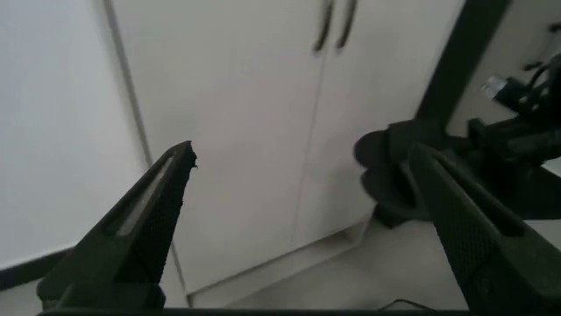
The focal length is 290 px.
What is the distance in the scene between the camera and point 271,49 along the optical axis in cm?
28.3

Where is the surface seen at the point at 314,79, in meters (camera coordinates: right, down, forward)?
(0.041, -0.097, 0.334)

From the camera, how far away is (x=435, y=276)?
0.734 meters

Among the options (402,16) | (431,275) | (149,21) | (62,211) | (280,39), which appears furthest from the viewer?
(431,275)

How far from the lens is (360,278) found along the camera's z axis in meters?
0.706

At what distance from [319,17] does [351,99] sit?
0.131 meters

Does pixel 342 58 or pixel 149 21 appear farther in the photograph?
pixel 342 58

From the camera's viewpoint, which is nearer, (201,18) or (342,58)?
(201,18)

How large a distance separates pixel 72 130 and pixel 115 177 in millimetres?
115

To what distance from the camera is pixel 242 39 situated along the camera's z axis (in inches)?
10.27

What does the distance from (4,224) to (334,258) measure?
67.1 cm

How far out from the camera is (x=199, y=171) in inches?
12.78

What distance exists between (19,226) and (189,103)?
446 millimetres

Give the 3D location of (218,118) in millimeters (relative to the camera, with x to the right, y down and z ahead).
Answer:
(-63, -46, 296)

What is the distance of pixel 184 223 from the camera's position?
364mm

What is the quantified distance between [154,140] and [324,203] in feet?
1.126

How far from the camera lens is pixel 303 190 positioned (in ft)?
1.529

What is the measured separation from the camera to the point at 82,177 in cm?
49.1

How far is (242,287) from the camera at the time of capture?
2.063ft

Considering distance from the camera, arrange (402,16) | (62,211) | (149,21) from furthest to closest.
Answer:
(62,211) > (402,16) > (149,21)

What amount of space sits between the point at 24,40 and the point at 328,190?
0.484 m

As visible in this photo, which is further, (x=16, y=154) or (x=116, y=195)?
(x=116, y=195)

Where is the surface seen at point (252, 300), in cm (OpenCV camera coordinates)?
(-6.0, 30.5, 62.7)
